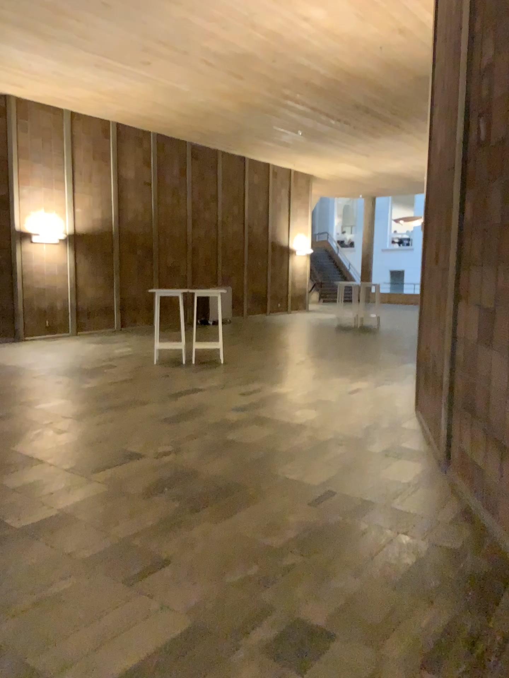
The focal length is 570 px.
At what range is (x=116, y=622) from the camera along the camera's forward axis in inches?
97.4

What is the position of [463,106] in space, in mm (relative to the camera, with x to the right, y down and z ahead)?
(1341, -1489, 3660)

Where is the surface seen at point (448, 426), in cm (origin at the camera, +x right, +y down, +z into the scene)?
(146, 68, 432)

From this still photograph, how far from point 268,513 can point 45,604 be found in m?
1.43

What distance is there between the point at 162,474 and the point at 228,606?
5.62 ft

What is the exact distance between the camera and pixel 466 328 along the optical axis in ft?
12.9

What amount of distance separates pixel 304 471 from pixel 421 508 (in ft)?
3.09

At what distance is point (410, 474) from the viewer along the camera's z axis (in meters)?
4.28

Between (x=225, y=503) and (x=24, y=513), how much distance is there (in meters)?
1.25

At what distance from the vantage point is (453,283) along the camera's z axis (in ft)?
13.1

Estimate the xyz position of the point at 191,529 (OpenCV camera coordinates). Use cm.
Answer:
(-38, 113, 334)

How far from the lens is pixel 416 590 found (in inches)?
108

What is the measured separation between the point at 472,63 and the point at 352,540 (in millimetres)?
3019

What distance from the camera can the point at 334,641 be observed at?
2.37m

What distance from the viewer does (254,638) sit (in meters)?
2.38

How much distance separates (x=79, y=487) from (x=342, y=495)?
1805mm

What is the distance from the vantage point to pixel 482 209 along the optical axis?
3773 mm

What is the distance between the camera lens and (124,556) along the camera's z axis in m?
3.02
